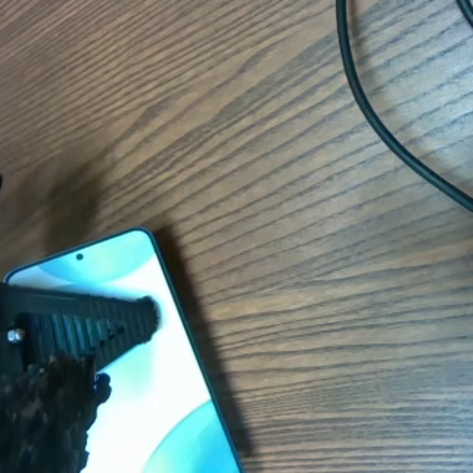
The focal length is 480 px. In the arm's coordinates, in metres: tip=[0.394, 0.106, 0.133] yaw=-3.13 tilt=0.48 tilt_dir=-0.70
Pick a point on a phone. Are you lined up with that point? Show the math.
Phone: at (156, 431)
Spot straight below the gripper: (410, 246)
Offset right in the image ≈ -0.125 m
Offset up in the image ≈ -0.104 m
Image right, in the arm's axes = (cos(yaw), sin(yaw)) = (cos(-3.13), sin(-3.13)) = (-1.000, -0.012)
Image up, in the arm's axes = (-sin(yaw), cos(yaw)) = (0.012, -1.000)
Move = offset right × image right + offset up × image up = -0.125 × (-1.000, -0.012) + (-0.104) × (0.012, -1.000) = (0.124, 0.105) m
New position = tip + move = (0.394, 0.106) + (0.124, 0.105) = (0.518, 0.211) m
Length of the move = √(0.124² + 0.105²) = 0.162 m
Lined up (within 0.02 m)? 0.162 ≥ 0.02, so no
